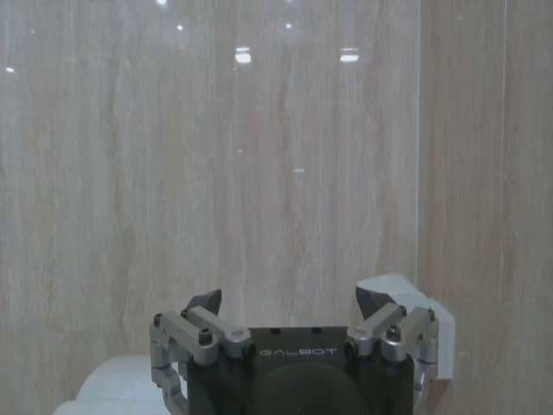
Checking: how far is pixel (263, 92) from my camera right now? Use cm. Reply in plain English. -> The estimated depth of pixel (263, 92) from the camera is 61 centimeters.
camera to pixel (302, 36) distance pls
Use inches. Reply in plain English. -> From the viewpoint of this photo, pixel (302, 36) is 24 inches away.
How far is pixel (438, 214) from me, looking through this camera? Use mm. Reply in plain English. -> The distance between the lens and pixel (438, 214) is 520 millimeters.
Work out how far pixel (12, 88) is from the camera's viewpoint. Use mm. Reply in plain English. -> Seen from the camera, pixel (12, 88) lies at a depth of 657 millimeters.
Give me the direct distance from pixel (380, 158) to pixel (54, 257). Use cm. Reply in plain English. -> The direct distance between pixel (380, 158) and pixel (54, 257) works out to 76 centimeters.
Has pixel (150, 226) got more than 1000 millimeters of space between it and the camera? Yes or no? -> No
